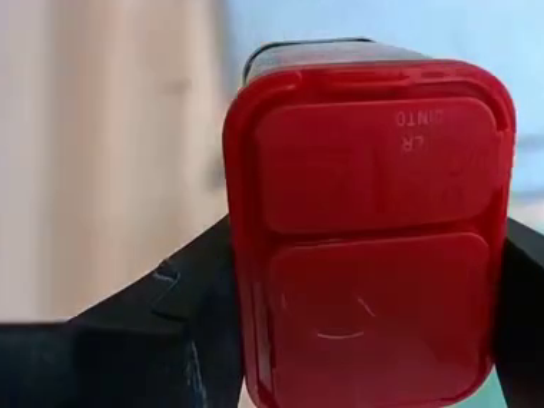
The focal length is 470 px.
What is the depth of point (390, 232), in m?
0.08
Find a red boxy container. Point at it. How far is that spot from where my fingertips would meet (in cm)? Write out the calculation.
Where the fingertips would meet: pixel (372, 226), depth ≈ 10.9 cm
Red boxy container: pixel (372, 128), depth ≈ 7.1 cm
Ahead = object depth − fingertip depth = 7.1 − 10.9 = -3.8 cm
Right of the fingertips ≈ -0.4 cm
Down from the fingertips ≈ -2.1 cm
Straight-line distance = √(ahead² + right² + down²) = √((-3.8)² + (-0.4)² + (-2.1)²) = 4.4 cm
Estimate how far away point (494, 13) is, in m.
0.35
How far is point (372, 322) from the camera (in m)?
0.08
